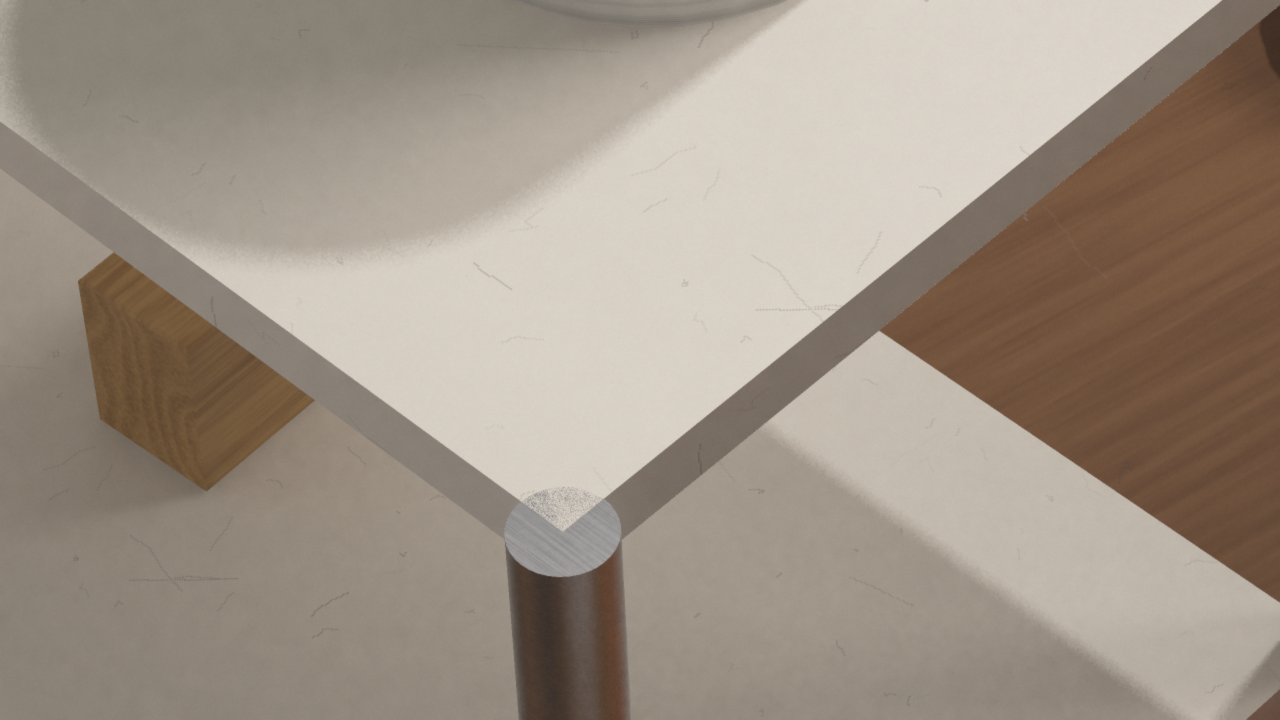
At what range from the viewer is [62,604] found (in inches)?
42.48

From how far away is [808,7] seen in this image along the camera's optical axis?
2.910 feet

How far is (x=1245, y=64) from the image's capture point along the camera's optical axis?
118.4 centimetres

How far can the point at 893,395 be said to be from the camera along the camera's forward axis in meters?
1.108

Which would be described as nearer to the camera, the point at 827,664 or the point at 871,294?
the point at 871,294

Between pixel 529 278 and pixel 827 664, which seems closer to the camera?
pixel 529 278

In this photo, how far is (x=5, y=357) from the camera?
1123 millimetres

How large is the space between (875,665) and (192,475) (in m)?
0.143

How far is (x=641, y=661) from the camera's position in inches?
41.92

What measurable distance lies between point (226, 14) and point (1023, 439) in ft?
0.864

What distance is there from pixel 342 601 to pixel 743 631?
0.079 m

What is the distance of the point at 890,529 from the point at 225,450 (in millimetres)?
133

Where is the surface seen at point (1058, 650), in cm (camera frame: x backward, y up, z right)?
(-106.3, -5.6, 8.1)

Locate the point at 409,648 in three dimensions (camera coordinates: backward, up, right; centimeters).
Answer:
(-106.9, -5.6, -4.5)

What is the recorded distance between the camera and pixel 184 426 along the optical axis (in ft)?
3.561

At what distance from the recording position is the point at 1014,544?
1.081 m

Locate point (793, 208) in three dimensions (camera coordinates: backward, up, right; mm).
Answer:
(-858, 24, 24)

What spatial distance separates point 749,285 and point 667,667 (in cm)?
22.8

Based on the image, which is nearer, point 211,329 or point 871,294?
point 871,294

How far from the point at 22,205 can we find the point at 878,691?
220 mm

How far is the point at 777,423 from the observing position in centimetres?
110.4
